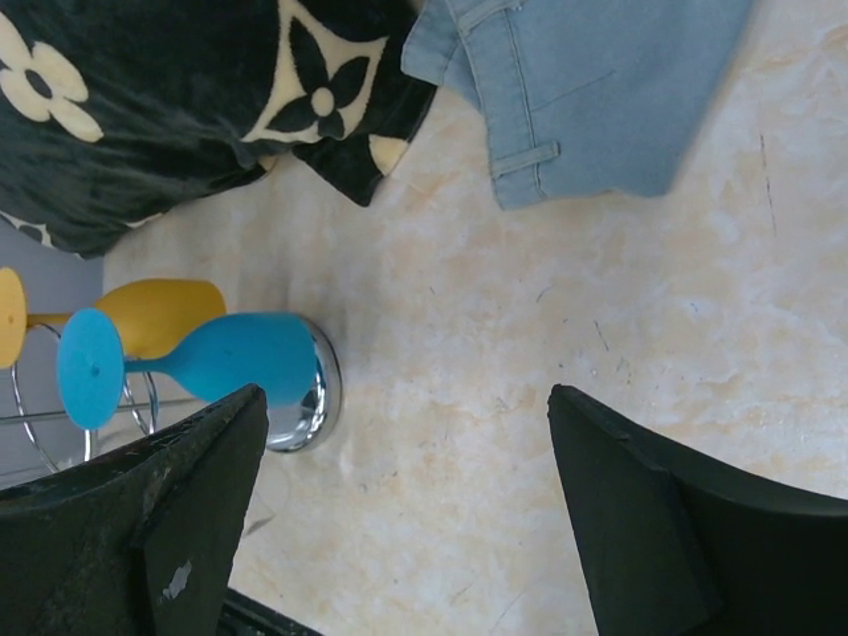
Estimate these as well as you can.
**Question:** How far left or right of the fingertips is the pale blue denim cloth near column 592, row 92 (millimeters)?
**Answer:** right by 125

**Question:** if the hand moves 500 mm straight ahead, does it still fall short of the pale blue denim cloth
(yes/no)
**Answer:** No

